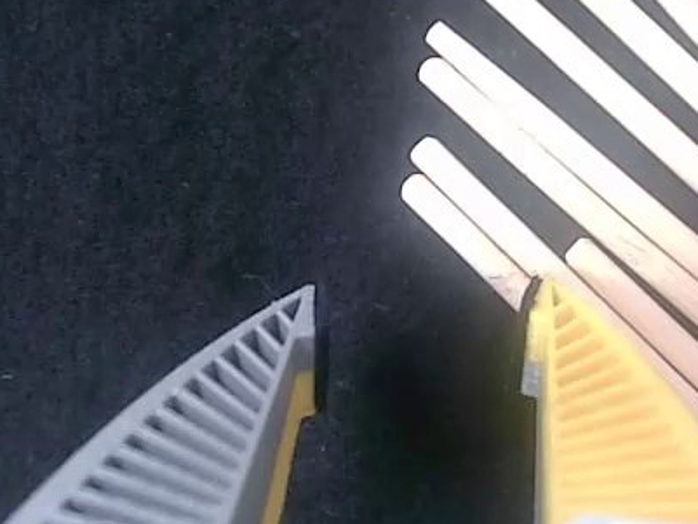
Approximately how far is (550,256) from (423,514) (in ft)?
0.164

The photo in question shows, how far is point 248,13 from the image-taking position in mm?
157

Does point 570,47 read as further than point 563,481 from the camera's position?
Yes

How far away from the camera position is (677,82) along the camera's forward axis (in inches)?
5.26

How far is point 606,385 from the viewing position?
10.3 cm

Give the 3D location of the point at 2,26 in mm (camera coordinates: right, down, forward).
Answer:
(-73, -50, 170)

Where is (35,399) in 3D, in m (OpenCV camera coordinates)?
(-0.060, 0.026, 0.162)

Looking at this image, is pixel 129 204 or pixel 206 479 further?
pixel 129 204

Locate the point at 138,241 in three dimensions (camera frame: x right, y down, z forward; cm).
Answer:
(-4.1, -0.4, 15.9)

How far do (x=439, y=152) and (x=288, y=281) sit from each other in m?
0.037

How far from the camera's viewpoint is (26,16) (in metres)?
0.169

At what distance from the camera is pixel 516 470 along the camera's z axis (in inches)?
5.47

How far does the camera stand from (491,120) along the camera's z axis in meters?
0.142

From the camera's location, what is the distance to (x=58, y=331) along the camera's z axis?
16.2cm

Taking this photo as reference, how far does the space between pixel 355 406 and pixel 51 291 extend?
0.066 meters

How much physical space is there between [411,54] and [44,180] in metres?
0.079

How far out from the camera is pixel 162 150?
0.523ft

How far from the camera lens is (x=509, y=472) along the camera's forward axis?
0.456 feet

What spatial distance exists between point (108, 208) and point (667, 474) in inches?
4.58

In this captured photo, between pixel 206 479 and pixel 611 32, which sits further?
pixel 611 32

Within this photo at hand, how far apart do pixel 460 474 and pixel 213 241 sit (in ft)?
0.207
